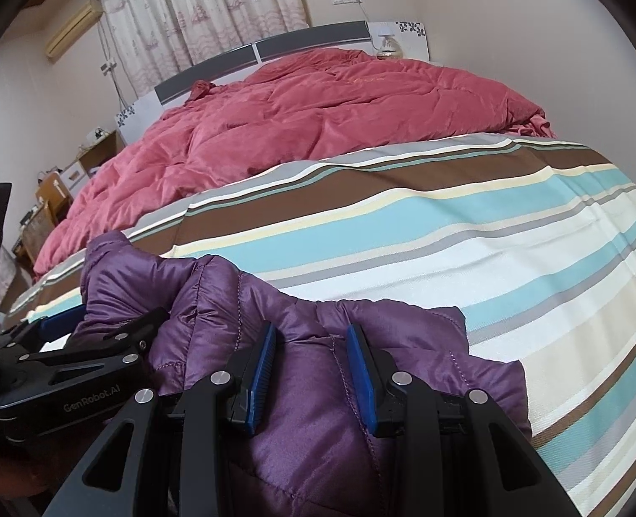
Input: how far away is the spot at pixel column 471, row 91 from the camera in this shot
[inches] Return JSON.
Output: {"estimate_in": 19.1}
Input: Which is closer to the camera if you compare the spot at pixel column 465, row 100 and the spot at pixel column 222, row 189? Return JSON.
Output: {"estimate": "spot at pixel column 222, row 189"}
Input: Looking from the camera, how much further away is the spot at pixel column 277, row 216 than the spot at pixel column 258, row 303? [inches] Return JSON.
Output: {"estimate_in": 4.0}
Input: What's the as-the-crow-flies distance from the spot at pixel column 471, row 91 to the spot at pixel column 297, row 431? [inches] Return JSON.
Output: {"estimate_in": 29.9}
Input: At what distance from the camera does the spot at pixel column 254, row 421 appear? [inches] Return JSON.
Output: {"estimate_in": 2.5}
